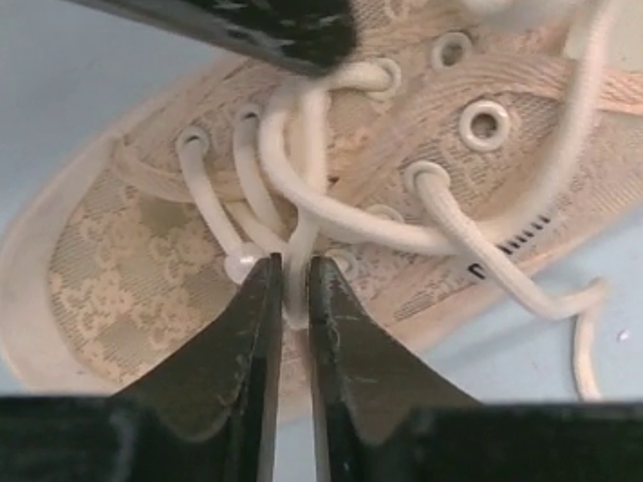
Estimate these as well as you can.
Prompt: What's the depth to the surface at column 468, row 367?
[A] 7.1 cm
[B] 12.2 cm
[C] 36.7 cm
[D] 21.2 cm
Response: D

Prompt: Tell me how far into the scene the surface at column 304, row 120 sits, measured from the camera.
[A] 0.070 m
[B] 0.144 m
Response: B

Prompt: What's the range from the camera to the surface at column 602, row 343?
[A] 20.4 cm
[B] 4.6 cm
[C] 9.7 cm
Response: A

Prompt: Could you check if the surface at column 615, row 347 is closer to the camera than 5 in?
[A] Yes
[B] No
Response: B

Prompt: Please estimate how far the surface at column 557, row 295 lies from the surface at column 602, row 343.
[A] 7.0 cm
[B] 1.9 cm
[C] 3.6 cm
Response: B

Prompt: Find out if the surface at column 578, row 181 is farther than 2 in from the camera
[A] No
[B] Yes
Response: B

